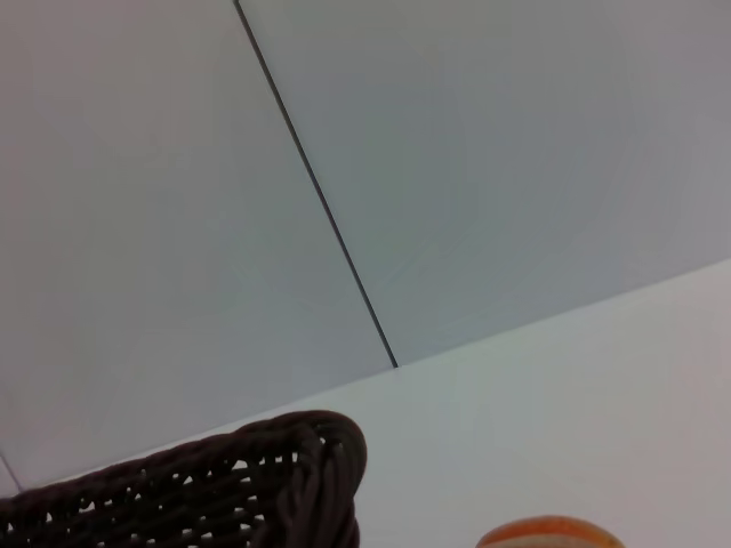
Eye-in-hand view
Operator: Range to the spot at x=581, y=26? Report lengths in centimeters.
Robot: about 43 centimeters
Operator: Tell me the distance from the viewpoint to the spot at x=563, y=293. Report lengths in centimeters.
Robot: about 52 centimeters
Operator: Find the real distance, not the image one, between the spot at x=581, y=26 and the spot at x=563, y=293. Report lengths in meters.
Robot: about 0.19 meters
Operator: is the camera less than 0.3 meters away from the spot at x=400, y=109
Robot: nope
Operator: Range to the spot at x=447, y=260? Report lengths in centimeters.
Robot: about 51 centimeters
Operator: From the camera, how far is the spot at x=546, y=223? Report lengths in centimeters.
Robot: about 49 centimeters
